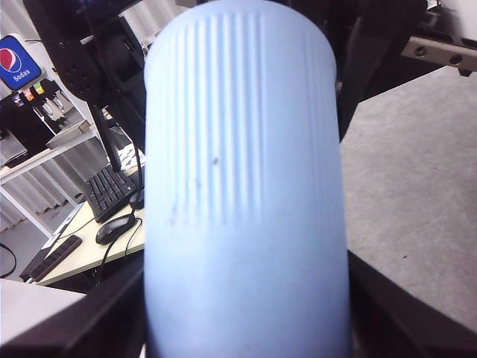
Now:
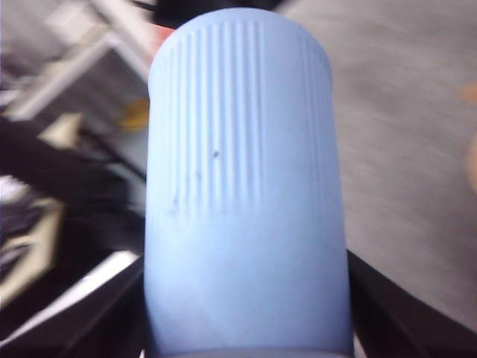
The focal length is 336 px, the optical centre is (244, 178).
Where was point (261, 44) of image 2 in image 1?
moved
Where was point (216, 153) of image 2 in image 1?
moved
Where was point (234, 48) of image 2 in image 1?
moved
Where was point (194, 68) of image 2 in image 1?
moved
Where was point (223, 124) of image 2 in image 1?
moved
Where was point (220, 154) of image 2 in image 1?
moved
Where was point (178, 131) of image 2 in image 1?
moved
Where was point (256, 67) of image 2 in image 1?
moved
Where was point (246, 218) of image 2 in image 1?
moved
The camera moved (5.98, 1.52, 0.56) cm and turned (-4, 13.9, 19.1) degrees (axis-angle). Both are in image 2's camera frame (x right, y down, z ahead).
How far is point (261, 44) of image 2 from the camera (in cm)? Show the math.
Same point in image 1: it moved, so can't triangulate
Depth by eye ≈ 8.7 cm
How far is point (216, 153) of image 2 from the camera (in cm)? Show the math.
Same point in image 1: it moved, so can't triangulate
Depth by eye ≈ 8.0 cm
